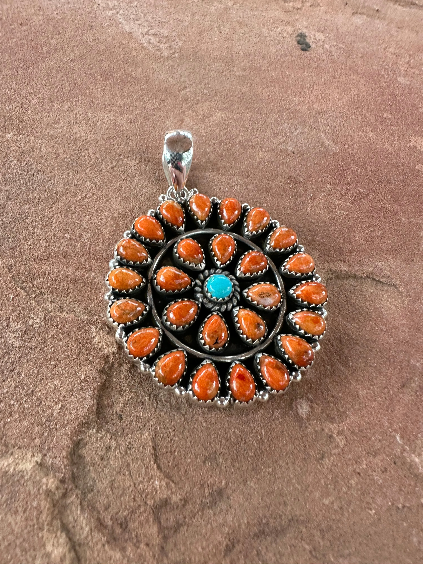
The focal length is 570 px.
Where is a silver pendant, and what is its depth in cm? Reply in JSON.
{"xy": [212, 293], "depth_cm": 11.4}
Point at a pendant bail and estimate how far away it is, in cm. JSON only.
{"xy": [177, 160], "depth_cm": 12.6}
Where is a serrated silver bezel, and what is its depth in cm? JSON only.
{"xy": [177, 383], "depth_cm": 10.9}
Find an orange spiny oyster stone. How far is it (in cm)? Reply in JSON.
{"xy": [241, 383], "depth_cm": 10.9}
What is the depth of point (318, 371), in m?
0.119
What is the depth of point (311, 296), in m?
0.118
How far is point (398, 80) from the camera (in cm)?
15.6
